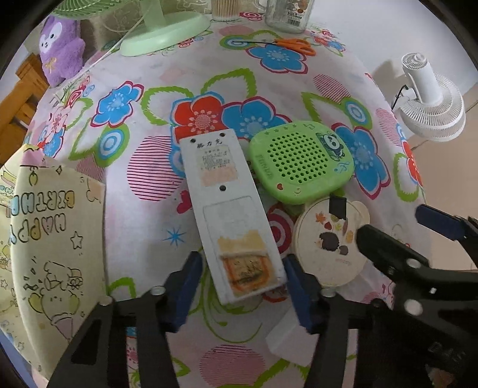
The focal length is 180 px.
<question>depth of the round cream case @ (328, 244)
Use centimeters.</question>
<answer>About 13.0 cm from the camera.</answer>
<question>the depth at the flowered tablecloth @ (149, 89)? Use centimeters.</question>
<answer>About 16.3 cm.</answer>
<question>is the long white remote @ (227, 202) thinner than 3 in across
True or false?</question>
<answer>True.</answer>
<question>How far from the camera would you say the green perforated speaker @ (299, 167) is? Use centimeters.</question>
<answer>Approximately 13.6 cm.</answer>
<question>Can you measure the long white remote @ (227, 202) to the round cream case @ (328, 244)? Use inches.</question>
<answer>Around 3.3 in.</answer>
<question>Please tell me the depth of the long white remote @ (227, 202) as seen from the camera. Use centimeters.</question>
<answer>That's 11.6 cm.</answer>
